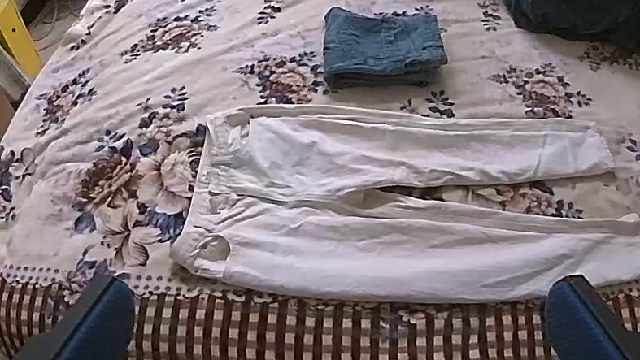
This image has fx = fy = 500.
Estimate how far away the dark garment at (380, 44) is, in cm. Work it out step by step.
Physical size ≈ 26.6 cm
Opposite edges: (324, 49), (441, 39)
Apparent size = √((441 - 324)² + (49 - 39)²) = 117 px
Distance from the camera = focal length · physical size / apparent size = 500 · 26.6 / 117 = 113.7 cm
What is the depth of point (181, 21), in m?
1.259
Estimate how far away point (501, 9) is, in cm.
126.7
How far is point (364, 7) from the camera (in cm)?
126.9
